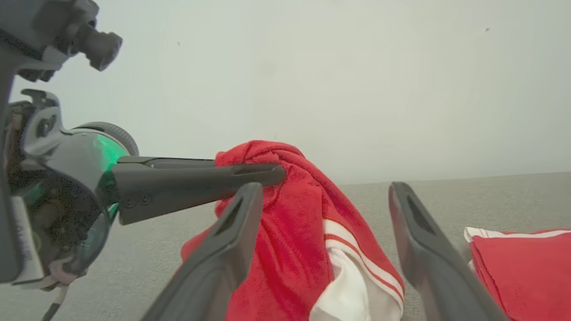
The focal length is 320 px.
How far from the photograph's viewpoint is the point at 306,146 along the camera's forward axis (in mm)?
663

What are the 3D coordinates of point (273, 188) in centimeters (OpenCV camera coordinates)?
(-0.6, 1.6, 19.0)

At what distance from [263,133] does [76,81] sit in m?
0.421

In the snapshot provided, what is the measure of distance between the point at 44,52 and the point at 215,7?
51.8 cm

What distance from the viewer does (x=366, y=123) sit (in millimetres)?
610

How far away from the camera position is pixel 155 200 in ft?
0.511

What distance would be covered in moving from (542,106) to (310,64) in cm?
42.8

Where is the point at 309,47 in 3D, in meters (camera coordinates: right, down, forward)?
(0.044, -0.207, 0.579)

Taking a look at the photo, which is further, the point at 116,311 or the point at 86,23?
the point at 116,311

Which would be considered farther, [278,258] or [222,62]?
[222,62]

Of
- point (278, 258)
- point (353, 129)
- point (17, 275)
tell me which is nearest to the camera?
point (17, 275)

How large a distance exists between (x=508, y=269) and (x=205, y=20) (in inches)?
23.90

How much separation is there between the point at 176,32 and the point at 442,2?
0.485 metres

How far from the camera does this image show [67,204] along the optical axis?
0.130 metres

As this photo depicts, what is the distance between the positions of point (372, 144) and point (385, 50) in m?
0.182

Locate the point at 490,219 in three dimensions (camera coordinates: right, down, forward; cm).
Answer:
(24.5, 7.1, 35.0)

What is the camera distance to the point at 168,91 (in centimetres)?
69.2

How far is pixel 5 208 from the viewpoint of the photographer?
0.363ft

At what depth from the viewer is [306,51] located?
58.4 cm

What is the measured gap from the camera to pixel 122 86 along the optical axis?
0.716 m

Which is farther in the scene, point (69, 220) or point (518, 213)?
point (518, 213)

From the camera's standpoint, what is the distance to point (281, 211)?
0.618ft

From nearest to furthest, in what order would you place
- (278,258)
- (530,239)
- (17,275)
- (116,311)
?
(17,275) < (278,258) < (530,239) < (116,311)
